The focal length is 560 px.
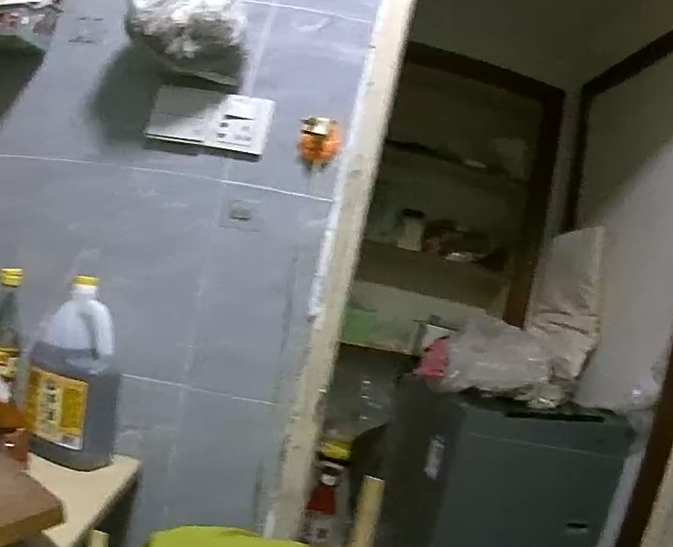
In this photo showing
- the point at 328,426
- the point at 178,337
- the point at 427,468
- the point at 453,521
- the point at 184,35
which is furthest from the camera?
the point at 328,426

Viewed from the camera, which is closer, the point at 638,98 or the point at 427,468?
the point at 427,468

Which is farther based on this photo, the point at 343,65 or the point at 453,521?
the point at 453,521

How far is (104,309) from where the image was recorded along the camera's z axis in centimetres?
69.7

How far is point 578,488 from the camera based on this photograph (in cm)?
119.7

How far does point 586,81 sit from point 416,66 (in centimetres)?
67.8

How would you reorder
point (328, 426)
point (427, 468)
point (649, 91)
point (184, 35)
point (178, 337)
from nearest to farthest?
point (184, 35) → point (178, 337) → point (427, 468) → point (649, 91) → point (328, 426)

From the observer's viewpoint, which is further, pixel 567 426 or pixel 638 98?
pixel 638 98

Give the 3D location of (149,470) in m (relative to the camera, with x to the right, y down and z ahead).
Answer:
(-0.279, 0.279, 0.753)

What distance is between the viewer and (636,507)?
92.4 cm

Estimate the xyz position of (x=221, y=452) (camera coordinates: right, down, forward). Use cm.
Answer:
(-16.8, 25.4, 76.6)

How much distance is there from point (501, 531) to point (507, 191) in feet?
4.61

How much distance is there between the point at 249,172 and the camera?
2.572 ft

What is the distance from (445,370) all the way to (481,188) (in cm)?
105.3

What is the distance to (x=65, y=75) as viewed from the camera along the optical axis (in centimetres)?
76.6

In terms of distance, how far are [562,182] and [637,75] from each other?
0.55 metres

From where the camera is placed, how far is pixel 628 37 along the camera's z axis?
5.482ft

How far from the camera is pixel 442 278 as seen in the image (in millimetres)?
2146

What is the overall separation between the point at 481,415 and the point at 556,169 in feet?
4.22

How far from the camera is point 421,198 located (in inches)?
84.46

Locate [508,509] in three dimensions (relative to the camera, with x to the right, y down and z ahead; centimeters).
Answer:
(40.2, 53.0, 116.0)

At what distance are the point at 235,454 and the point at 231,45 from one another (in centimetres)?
58.2

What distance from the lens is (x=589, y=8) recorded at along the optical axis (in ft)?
5.73
